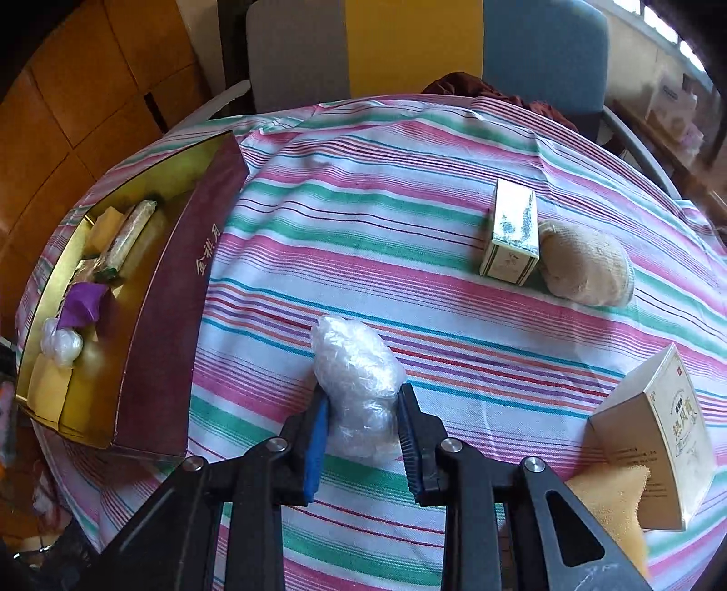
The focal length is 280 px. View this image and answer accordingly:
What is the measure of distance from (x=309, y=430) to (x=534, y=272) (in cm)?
16.6

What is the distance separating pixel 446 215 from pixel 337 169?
103mm

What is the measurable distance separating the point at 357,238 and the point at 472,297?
0.085 meters

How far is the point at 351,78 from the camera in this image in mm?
590

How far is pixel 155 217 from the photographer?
0.798ft

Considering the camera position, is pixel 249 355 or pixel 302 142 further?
pixel 302 142

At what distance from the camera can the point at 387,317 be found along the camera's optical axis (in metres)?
0.156

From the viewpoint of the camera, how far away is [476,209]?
7.47 inches

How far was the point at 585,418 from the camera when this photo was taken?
115mm

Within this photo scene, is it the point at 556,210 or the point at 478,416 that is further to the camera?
the point at 556,210

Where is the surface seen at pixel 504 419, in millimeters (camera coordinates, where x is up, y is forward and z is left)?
(-52, 124, -73)

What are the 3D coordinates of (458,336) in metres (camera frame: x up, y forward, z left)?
(-0.010, 0.147, -0.053)

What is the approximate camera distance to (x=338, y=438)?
0.351 ft

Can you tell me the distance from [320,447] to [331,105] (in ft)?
1.608

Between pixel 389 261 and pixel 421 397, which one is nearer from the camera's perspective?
pixel 421 397

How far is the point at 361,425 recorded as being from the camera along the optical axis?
0.347 ft

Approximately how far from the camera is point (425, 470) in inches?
2.77

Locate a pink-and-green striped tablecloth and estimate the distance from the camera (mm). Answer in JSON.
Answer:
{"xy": [410, 219], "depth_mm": 189}
